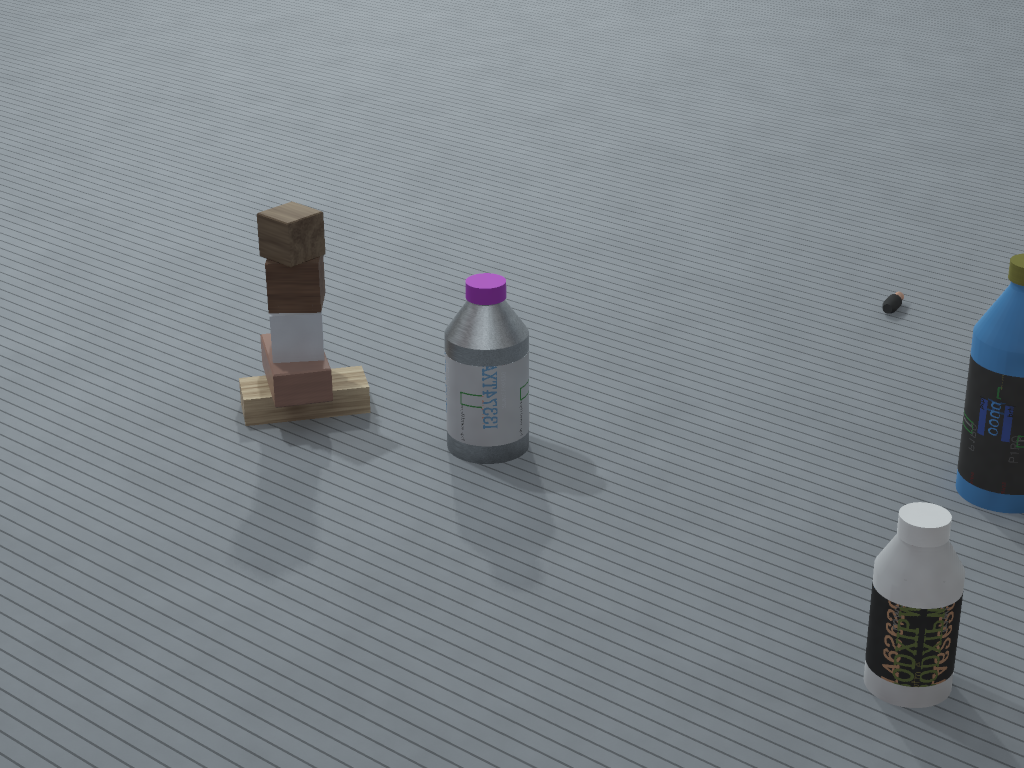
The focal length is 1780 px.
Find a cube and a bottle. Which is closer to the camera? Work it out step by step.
Cube: at (291, 234), depth ≈ 133.1 cm
Bottle: at (915, 611), depth ≈ 102.5 cm
Comparison: 102.5 < 133.1
Closer: bottle
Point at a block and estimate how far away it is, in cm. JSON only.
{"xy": [342, 404], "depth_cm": 140.4}
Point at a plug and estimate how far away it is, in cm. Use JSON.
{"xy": [893, 302], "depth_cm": 157.6}
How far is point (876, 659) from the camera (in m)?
1.054
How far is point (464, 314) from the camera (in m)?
1.304
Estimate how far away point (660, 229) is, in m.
1.779
